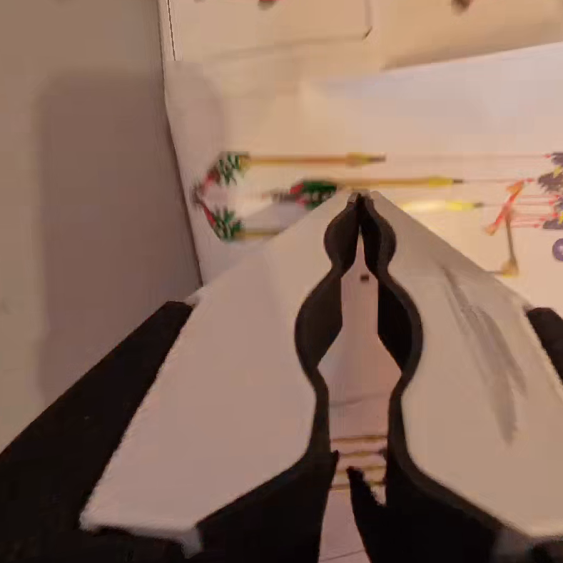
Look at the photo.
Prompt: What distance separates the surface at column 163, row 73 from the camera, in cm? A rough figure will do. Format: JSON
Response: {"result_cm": 17}

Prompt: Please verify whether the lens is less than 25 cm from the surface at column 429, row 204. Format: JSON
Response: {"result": true}

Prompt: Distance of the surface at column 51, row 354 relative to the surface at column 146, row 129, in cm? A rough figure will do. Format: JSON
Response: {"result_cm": 7}

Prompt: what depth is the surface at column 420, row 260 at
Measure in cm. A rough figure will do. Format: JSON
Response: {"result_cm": 11}

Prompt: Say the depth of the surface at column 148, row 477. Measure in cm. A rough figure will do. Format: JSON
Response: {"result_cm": 7}

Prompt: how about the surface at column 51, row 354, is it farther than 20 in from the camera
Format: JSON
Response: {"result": false}

